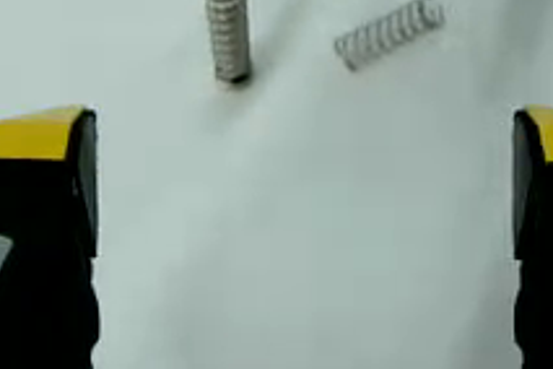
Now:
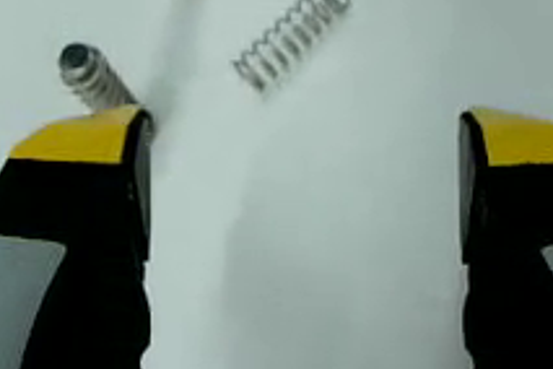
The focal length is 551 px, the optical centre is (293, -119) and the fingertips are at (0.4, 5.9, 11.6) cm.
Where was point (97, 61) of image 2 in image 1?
out of view
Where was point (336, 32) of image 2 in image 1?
[427, 43]
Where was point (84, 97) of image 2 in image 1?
[216, 16]
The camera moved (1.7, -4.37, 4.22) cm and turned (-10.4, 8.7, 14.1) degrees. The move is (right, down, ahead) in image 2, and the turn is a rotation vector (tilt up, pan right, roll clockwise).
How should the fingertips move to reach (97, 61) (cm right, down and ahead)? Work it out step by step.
Same point in image 1: out of view, so can't triangulate
Depth ≈ 15.2 cm
Right of the camera ≈ -5.9 cm
Down from the camera ≈ 5.4 cm
From the fingertips = (right, down, depth) − fingertips = (-5.9, 5.4, 15.2) − (0.4, 5.9, 11.6) = (-6.3, -0.5, 3.6) cm
If I closed now, would that point be between the fingertips? no
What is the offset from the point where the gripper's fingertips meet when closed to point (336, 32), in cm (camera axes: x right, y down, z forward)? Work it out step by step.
Same point in image 1: (427, 43)
Lens distortion: small
Corrected for the turn = (427, 43) rotated by (10.4, -8.7, -14.1) degrees = (360, -88)
Parallax in y = -88 − 32 = -120 px
Pixels from centre = -88 − (-119) = 31 px
Depth = (focal length × move down − pixels from centre × move ahead) / parallax = (551 × (-4.37) − 31 × 4.22) / (-120) = (-2407.87 − 130.82) / (-120) = -2538.69 / (-120) = 21.2 cm
Right of the camera ≈ 1.7 cm
Down from the camera ≈ 6.0 cm
From the fingertips = (right, down, depth) − fingertips = (1.7, 6.0, 21.2) − (0.4, 5.9, 11.6) = (1.3, 0.1, 9.6) cm
If I closed now, would that point be between the fingertips? no
